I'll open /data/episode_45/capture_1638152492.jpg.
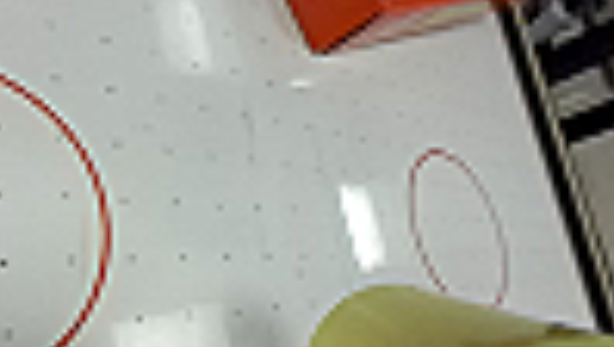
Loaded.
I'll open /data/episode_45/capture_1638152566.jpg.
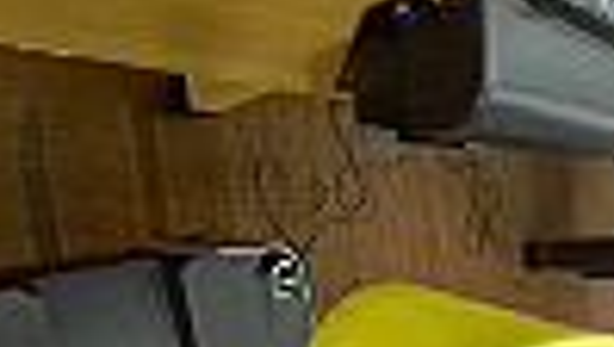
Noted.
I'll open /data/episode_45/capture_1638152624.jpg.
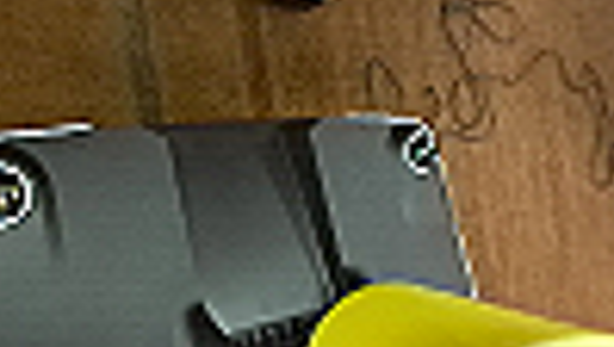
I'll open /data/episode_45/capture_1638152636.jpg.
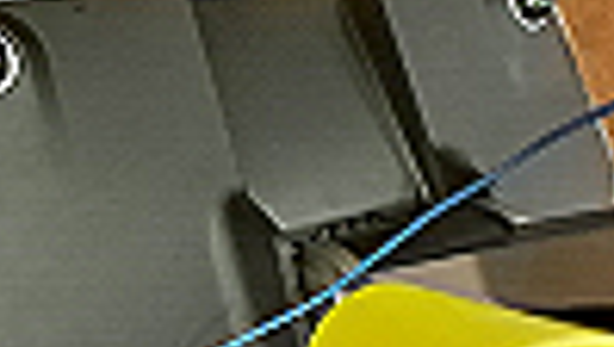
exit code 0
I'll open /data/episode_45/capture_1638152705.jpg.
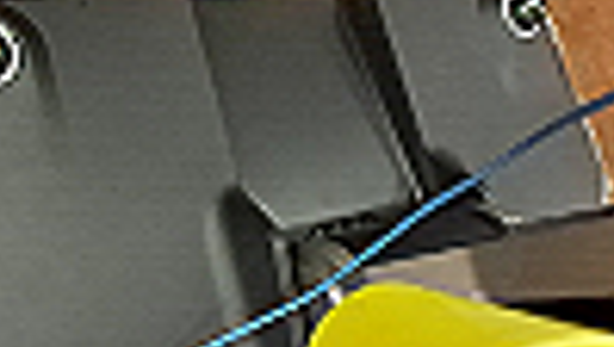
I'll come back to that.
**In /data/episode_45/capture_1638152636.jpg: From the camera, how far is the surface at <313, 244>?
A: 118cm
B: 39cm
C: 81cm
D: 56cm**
B

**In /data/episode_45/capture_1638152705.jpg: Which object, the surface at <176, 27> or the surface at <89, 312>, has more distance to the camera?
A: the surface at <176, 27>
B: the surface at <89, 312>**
A

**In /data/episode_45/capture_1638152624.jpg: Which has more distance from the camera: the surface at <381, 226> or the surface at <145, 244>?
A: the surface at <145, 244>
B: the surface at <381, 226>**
B

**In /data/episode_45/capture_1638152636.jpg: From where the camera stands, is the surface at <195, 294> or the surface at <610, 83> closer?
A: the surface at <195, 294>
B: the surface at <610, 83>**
A

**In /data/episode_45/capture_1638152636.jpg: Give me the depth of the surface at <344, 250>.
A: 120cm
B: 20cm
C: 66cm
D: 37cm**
D

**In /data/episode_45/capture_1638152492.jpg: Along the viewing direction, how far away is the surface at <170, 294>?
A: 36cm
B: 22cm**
B

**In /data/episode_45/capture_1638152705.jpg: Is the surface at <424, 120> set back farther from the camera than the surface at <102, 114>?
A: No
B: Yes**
B

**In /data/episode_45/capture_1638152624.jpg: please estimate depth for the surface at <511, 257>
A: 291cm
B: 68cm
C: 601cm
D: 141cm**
D

